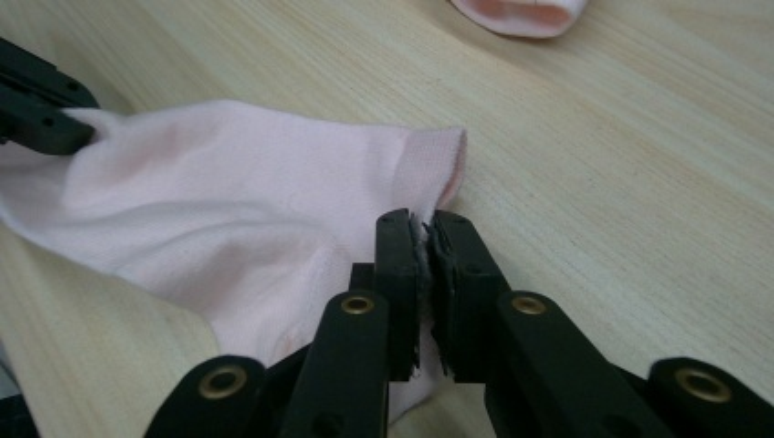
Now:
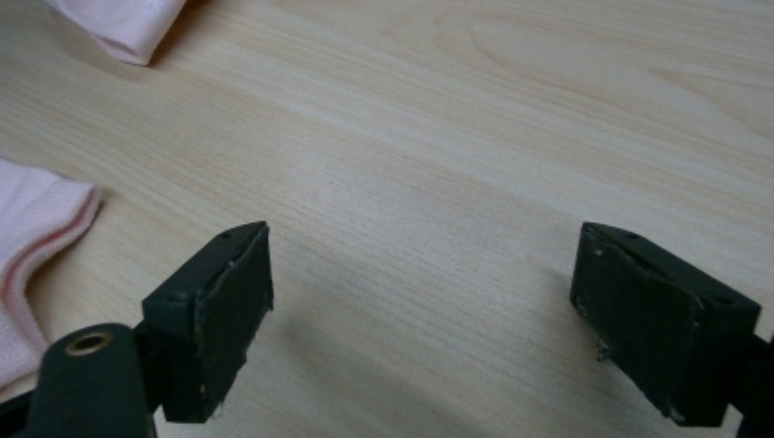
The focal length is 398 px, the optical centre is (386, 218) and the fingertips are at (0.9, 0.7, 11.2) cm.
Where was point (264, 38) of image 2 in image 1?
[658, 62]
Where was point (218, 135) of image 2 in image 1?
[616, 189]
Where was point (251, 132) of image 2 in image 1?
[660, 195]
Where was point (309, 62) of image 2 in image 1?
[728, 113]
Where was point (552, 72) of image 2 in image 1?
out of view
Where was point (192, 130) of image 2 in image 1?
[581, 171]
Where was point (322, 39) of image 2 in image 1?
[743, 81]
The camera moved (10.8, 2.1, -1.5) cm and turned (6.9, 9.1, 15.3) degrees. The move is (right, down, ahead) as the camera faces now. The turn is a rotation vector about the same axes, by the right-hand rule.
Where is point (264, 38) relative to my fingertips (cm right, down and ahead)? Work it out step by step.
In image 1: (658, 62)
Lens distortion: small
With the camera's turn undone = (658, 62) rotated by (-6.9, -9.1, -15.3) degrees = (528, 75)
Parallax in x = 528 − 264 = 264 px
Pixels from centre = 528 − 386 = 142 px
Depth = (focal length × move right − pixels from centre × move ahead) ÷ parallax = (398 × 10.8 − 142 × (-1.5)) ÷ 264 = (4298.4 − (-213)) ÷ 264 = 4511.4 ÷ 264 = 17.1 cm
Right of the camera = (x − centre x) × depth ÷ focal length = (264 − 386) × 17.1 ÷ 398 = -5.2 cm
Down from the camera = (y − centre y) × depth ÷ focal length = (38 − 218) × 17.1 ÷ 398 = -7.7 cm
From the fingertips = (right, down, depth) − fingertips = (-5.2, -7.7, 17.1) − (0.9, 0.7, 11.2) = (-6.1, -8.4, 5.9) cm
Is that point where the fingertips would close? no
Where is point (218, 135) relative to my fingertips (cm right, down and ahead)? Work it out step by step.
In image 1: (616, 189)
Lens distortion: small
With the camera's turn undone = (616, 189) rotated by (-6.9, -9.1, -15.3) degrees = (529, 190)
Parallax in x = 529 − 218 = 311 px
Pixels from centre = 529 − 386 = 143 px
Depth = (focal length × move right − pixels from centre × move ahead) ÷ parallax = (398 × 10.8 − 143 × (-1.5)) ÷ 311 = (4298.4 − (-214.5)) ÷ 311 = 4512.9 ÷ 311 = 14.5 cm
Right of the camera = (x − centre x) × depth ÷ focal length = (218 − 386) × 14.5 ÷ 398 = -6.1 cm
Down from the camera = (y − centre y) × depth ÷ focal length = (135 − 218) × 14.5 ÷ 398 = -3.0 cm
From the fingertips = (right, down, depth) − fingertips = (-6.1, -3.0, 14.5) − (0.9, 0.7, 11.2) = (-7.0, -3.7, 3.3) cm
Is that point where the fingertips would close? no
